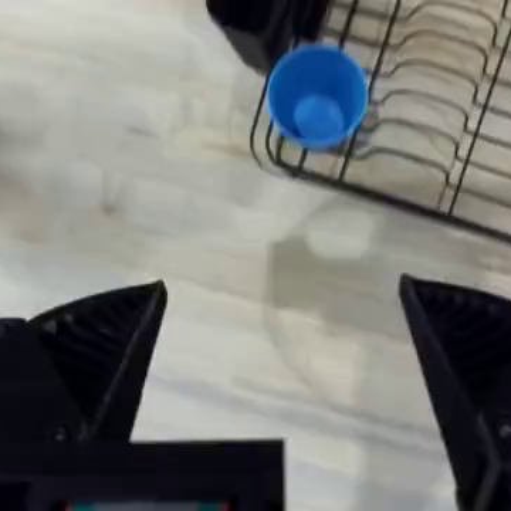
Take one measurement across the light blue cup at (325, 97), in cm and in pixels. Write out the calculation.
True size ~ 7.9 cm
Endpoints: (267, 97), (366, 97)
Size in the image = 366 - 267 = 99 px
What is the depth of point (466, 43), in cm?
50.2
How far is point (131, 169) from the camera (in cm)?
52.3
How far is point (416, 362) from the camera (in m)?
0.516
